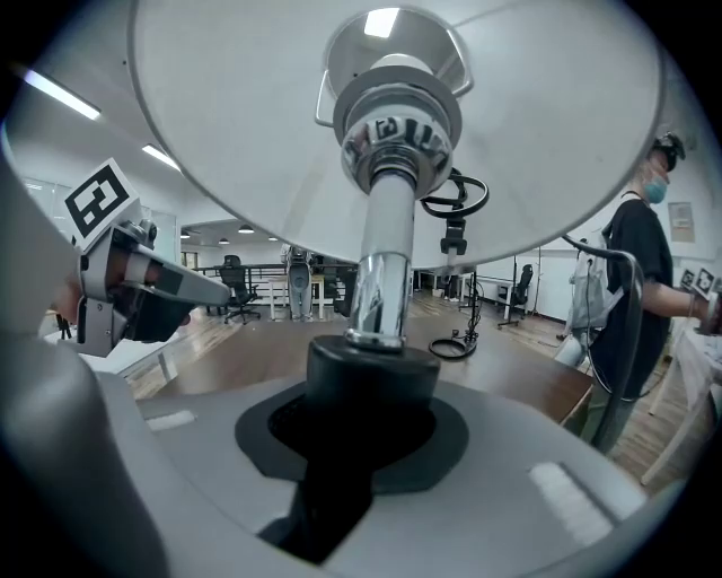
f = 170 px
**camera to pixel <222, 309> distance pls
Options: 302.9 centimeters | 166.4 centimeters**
302.9 centimeters

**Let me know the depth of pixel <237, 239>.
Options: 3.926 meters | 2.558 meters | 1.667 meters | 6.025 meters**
3.926 meters

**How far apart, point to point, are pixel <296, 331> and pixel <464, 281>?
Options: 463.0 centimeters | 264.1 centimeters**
463.0 centimeters

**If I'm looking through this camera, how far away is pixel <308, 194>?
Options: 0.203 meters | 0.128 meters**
0.128 meters

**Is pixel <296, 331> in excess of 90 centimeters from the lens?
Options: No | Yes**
No

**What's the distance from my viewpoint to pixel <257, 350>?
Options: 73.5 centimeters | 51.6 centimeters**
51.6 centimeters

